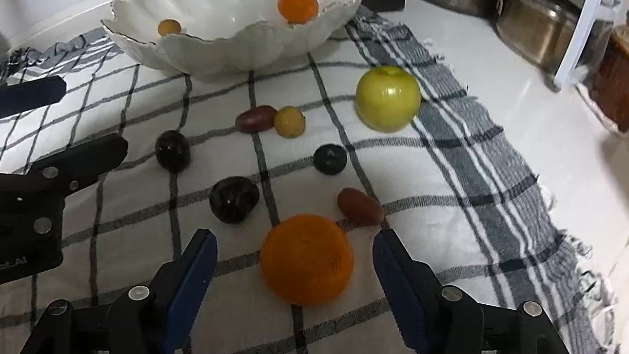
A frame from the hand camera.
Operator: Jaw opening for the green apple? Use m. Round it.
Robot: 0.05
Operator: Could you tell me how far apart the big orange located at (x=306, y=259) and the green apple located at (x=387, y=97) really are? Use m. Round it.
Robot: 0.12
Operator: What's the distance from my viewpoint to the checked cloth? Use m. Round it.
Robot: 0.16
